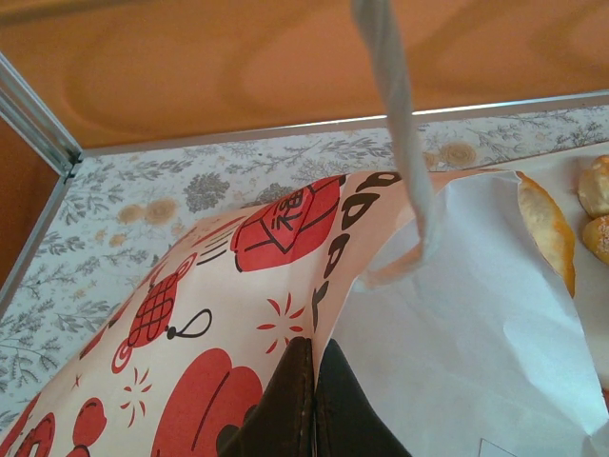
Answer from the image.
Prompt: Tell me how far into the scene point <583, 261> sits, measured from the camera.
1) 32.6 centimetres
2) 63.4 centimetres
3) 123.6 centimetres
Response: 1) 32.6 centimetres

Prompt: So how far away from us is point <356, 90> in this picture?
1) 24.2 centimetres
2) 12.0 centimetres
3) 6.0 centimetres
4) 48.5 centimetres
Response: 4) 48.5 centimetres

Prompt: So how far away from us is point <339, 402> in this picture?
1) 12.6 centimetres
2) 6.2 centimetres
Response: 2) 6.2 centimetres

Prompt: Of point <574, 231> and point <30, 161>, which has the smaller depth?
1) point <574, 231>
2) point <30, 161>
Response: 1) point <574, 231>

Prompt: In terms of distance from the camera, does point <64, 293> exceed point <77, 168>?
1) Yes
2) No
Response: 2) No

